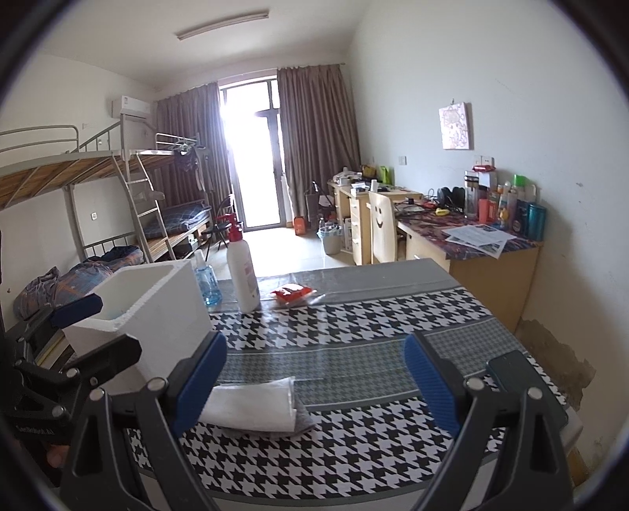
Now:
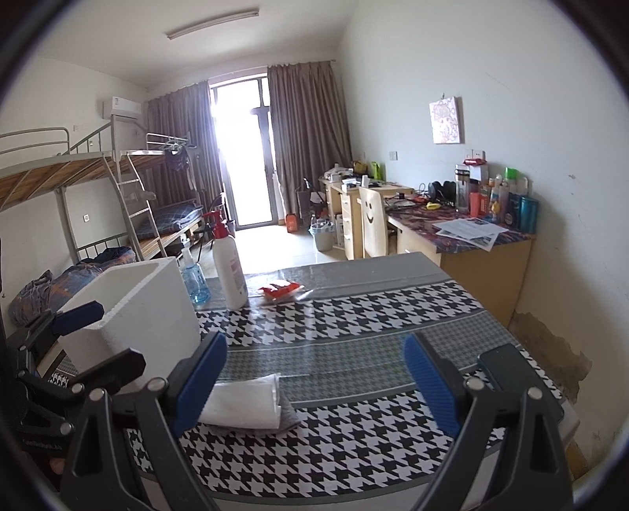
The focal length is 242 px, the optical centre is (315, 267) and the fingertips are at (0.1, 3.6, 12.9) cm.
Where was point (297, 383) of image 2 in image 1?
[310, 386]
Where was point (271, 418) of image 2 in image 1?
[287, 421]
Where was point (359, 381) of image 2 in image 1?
[372, 385]
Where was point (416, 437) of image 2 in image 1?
[427, 440]
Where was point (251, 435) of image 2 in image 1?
[265, 437]
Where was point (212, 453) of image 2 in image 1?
[225, 455]
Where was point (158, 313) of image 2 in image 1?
[173, 316]
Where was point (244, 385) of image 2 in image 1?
[259, 389]
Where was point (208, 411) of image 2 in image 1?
[222, 414]
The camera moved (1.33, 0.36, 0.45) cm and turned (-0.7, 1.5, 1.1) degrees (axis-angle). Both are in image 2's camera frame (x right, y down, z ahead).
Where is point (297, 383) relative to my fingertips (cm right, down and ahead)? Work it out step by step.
Same point in image 1: (310, 386)
Lens distortion: small
With the camera's turn undone = (310, 386) rotated by (0.7, -1.5, -1.1) degrees = (306, 383)
Parallax in x = 306 − 297 = 9 px, too small to triangulate
Depth ≈ 29.4 cm
Right of the camera ≈ -2.4 cm
Down from the camera ≈ 15.3 cm
Offset = (right, down, depth) − fingertips = (-2.4, 15.3, 29.4) − (0.1, 3.6, 12.9) = (-2.5, 11.7, 16.5) cm
If I closed now, would that point be between the fingertips? no
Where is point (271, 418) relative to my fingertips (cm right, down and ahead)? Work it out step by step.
Same point in image 1: (287, 421)
Lens distortion: too large to triangulate
Depth ≈ 21.6 cm
Right of the camera ≈ -4.6 cm
Down from the camera ≈ 15.9 cm
Offset = (right, down, depth) − fingertips = (-4.6, 15.9, 21.6) − (0.1, 3.6, 12.9) = (-4.7, 12.3, 8.7) cm
If I closed now, would that point be between the fingertips? no
